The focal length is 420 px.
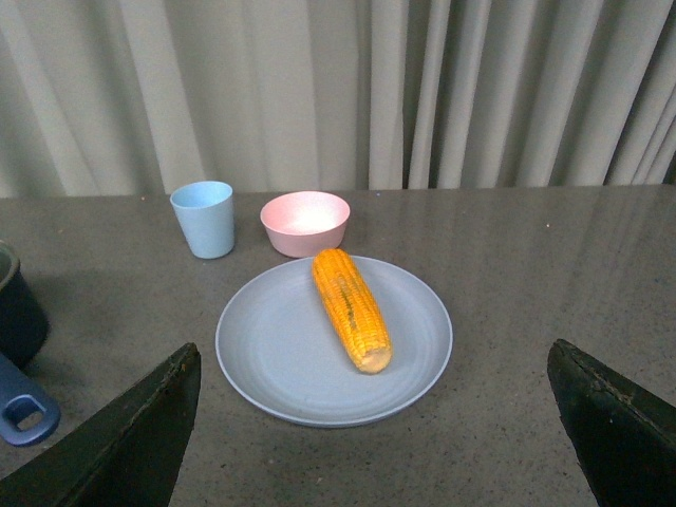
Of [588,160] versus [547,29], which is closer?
[547,29]

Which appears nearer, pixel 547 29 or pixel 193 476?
pixel 193 476

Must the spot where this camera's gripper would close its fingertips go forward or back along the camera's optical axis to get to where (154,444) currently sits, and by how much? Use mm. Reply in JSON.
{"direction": "back", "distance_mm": 22}

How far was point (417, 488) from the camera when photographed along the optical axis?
11.70 inches

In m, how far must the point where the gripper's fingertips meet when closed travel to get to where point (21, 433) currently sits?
0.251

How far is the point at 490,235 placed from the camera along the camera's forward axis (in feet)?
1.929

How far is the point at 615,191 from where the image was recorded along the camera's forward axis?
70.2cm

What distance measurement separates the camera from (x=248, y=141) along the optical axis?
692 mm

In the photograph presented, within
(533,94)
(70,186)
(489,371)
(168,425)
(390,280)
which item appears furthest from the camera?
(70,186)

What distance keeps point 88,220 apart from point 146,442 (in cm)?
66.6

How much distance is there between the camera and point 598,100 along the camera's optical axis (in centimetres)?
64.0

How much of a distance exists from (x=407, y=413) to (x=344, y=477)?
75mm

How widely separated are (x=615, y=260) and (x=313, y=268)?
39.1 cm

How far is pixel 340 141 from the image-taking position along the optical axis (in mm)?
677

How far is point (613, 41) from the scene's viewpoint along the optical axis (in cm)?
59.5

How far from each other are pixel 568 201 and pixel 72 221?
77.8cm

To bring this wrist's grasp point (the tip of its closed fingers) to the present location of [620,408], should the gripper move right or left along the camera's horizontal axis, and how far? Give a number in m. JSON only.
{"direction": "right", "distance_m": 0.044}

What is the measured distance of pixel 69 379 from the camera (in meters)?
0.383

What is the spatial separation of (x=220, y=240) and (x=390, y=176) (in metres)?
0.309

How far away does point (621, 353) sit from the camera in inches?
15.83

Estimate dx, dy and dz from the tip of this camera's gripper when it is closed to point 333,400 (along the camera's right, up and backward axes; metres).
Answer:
(-0.012, -0.098, -0.255)

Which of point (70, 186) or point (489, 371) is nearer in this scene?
point (489, 371)

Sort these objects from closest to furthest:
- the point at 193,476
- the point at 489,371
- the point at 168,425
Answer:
the point at 168,425, the point at 193,476, the point at 489,371

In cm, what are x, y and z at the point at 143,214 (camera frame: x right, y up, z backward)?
(-30.1, 6.7, -64.7)

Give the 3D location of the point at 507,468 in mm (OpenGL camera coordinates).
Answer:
(125, -155, -309)

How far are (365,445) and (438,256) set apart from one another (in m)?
0.284

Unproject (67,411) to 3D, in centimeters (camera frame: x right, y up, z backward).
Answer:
(-23.1, -13.0, -35.5)
